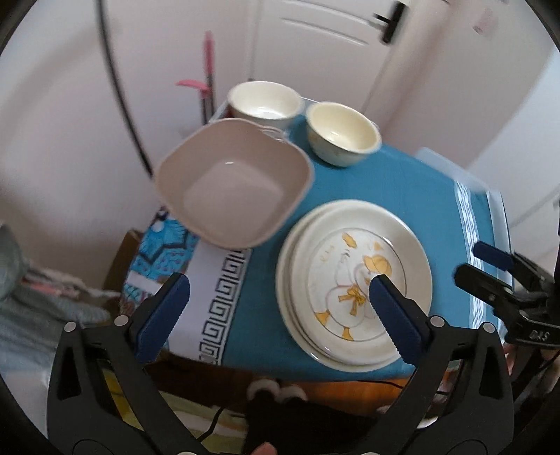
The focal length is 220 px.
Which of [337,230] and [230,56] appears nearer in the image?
[337,230]

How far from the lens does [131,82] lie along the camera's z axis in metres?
0.386

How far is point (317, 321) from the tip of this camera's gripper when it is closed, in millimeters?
103

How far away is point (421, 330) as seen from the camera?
0.203 ft

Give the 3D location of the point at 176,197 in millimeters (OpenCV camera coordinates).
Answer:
(-121, -35, 232)

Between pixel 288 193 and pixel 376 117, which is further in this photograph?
pixel 376 117

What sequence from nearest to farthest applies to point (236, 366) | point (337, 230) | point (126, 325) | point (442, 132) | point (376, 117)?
point (126, 325) → point (236, 366) → point (337, 230) → point (442, 132) → point (376, 117)

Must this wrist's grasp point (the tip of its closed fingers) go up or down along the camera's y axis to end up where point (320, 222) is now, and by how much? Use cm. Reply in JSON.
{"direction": "up", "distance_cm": 4.1}

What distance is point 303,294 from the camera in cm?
20.9

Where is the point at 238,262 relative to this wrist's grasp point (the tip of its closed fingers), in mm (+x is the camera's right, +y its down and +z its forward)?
(-48, 6, 115)

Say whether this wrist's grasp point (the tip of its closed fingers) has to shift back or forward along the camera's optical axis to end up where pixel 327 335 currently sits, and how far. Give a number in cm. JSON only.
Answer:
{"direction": "forward", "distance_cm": 6.3}

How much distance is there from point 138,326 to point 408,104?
133.3cm

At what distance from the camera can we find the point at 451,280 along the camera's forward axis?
0.260 m

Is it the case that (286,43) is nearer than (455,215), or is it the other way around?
(455,215)

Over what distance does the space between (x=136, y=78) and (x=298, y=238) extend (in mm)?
629

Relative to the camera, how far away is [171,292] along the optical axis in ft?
0.286

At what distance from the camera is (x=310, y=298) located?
0.706ft

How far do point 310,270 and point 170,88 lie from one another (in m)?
0.748

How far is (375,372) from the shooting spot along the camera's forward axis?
7.62 inches

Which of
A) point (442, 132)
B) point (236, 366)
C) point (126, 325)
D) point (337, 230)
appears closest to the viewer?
point (126, 325)

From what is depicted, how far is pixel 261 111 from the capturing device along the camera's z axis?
339mm

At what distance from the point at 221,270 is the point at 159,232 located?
0.092 meters

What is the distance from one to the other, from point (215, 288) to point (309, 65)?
1.200 metres

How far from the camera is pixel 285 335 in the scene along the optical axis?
8.43 inches

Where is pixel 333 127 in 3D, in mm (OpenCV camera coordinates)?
(93, -172, 337)

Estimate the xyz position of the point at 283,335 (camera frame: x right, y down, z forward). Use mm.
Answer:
(4, 118, 214)

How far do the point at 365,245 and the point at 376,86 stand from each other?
3.549ft
